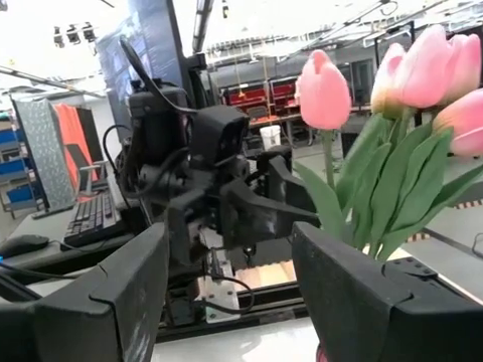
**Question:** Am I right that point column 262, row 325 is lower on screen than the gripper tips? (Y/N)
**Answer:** Y.

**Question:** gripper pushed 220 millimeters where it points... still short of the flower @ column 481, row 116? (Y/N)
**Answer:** N.

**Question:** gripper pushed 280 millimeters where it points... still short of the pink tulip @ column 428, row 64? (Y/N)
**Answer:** N.

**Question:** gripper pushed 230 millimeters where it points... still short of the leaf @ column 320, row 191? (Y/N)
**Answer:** N.

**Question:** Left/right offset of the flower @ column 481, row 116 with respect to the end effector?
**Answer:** Right by 160 millimeters.

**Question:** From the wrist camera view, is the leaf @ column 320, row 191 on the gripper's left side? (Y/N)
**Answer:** N.

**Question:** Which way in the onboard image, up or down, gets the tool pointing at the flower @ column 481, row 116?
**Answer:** Up.

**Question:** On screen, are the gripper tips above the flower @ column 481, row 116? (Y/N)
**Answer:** N.

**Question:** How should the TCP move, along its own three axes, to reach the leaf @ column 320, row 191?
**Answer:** Right by 74 millimeters, down by 31 millimeters, forward by 117 millimeters.

